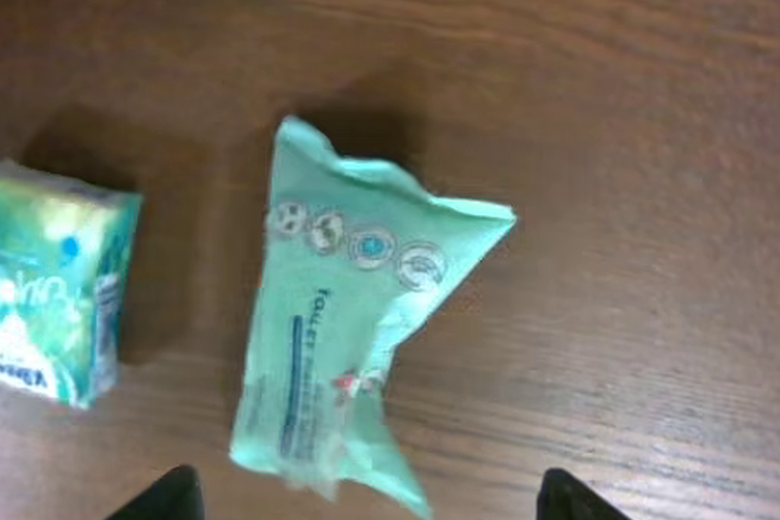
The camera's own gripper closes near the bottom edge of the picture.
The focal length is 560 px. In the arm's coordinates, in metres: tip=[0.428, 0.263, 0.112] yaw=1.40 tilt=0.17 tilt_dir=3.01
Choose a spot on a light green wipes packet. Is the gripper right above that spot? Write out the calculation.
Light green wipes packet: at (346, 329)
Where the gripper would land: (369, 337)
Error right in the picture ≈ -0.007 m
Error up in the picture ≈ 0.002 m
Picture right, in the arm's axes = (cos(yaw), sin(yaw)) = (cos(1.40), sin(1.40)) = (0.170, 0.985)
Picture up, in the arm's axes = (-sin(yaw), cos(yaw)) = (-0.985, 0.170)
Move = error right * picture right + error up * picture up = -0.007 * (0.170, 0.985) + 0.002 * (-0.985, 0.170) = (-0.003, -0.007) m
Goal = tip + move = (0.428, 0.263) + (-0.003, -0.007) = (0.425, 0.256) m
Length of the move = sqrt((-0.003)^2 + (-0.007)^2) = 0.008 m
Lined up (within 0.02 m)? 0.008 < 0.02, so yes
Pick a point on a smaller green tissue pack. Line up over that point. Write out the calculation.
Smaller green tissue pack: at (42, 283)
Where the gripper would land: (369, 337)
Error right in the picture ≈ -0.106 m
Error up in the picture ≈ 0.014 m
Picture right, in the arm's axes = (cos(yaw), sin(yaw)) = (cos(1.40), sin(1.40)) = (0.170, 0.985)
Picture up, in the arm's axes = (-sin(yaw), cos(yaw)) = (-0.985, 0.170)
Move = error right * picture right + error up * picture up = -0.106 * (0.170, 0.985) + 0.014 * (-0.985, 0.170) = (-0.032, -0.102) m
Goal = tip + move = (0.428, 0.263) + (-0.032, -0.102) = (0.396, 0.161) m
Length of the move = sqrt((-0.032)^2 + (-0.102)^2) = 0.107 m
Lined up to begin with (within 0.02 m)? 0.107 >= 0.02, so no
